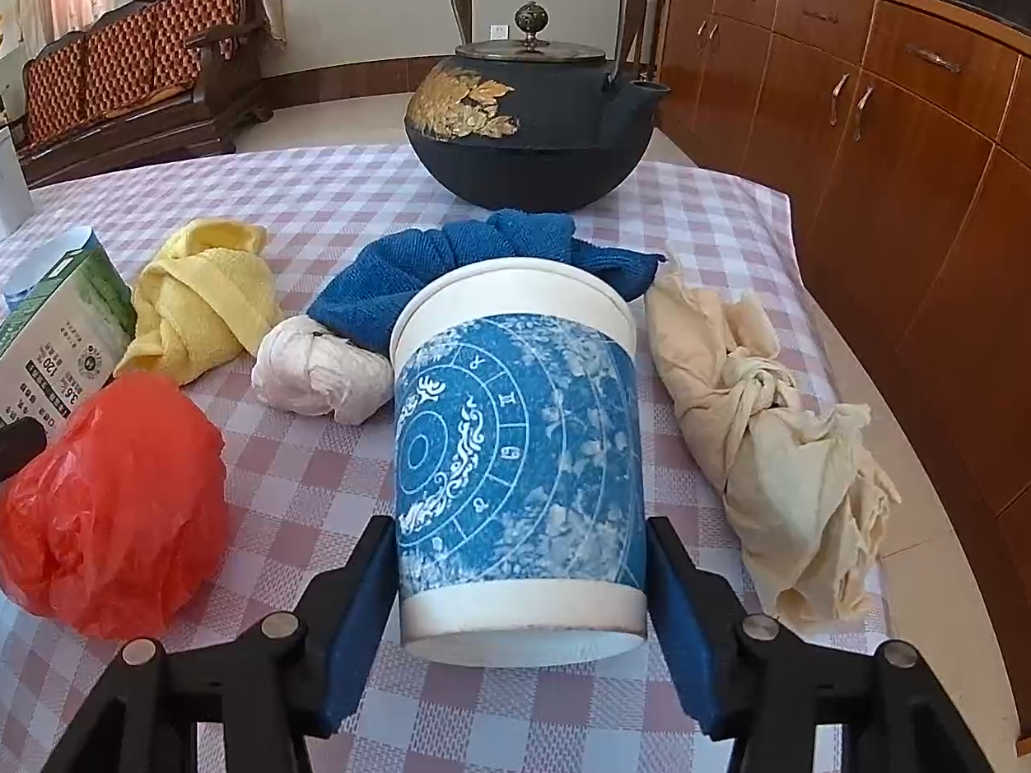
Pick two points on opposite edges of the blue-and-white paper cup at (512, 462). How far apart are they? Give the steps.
Actual size: about 5.5 cm
Opposite edges: (395, 467), (640, 457)
Apparent size = sqrt((640 - 395)^2 + (467 - 457)^2) = 245 px
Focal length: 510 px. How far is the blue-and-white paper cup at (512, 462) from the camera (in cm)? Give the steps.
Depth = focal length * actual size / apparent size = 510 * 5.5 / 245 = 11.4 cm
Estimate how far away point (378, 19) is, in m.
1.832
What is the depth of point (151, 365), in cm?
17.0
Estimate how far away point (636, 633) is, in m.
0.092
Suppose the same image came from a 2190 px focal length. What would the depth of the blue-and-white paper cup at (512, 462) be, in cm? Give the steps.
Depth = focal length * actual size / apparent size = 2190 * 5.5 / 245 = 49.2 cm
